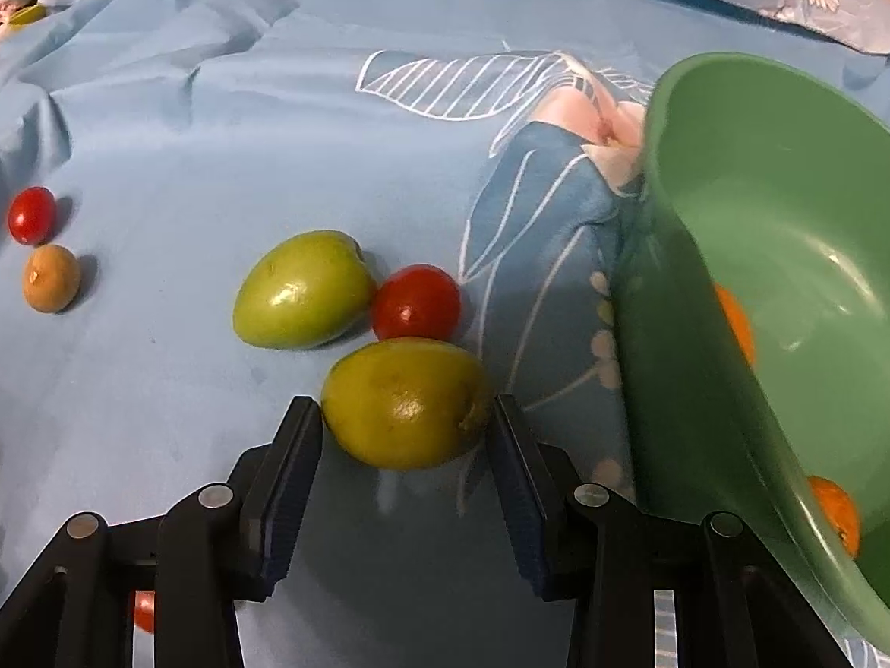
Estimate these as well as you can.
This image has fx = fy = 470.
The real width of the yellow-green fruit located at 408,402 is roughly four centimetres.
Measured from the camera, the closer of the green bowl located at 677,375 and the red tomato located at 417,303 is the green bowl.
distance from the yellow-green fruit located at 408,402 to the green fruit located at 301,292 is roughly five centimetres
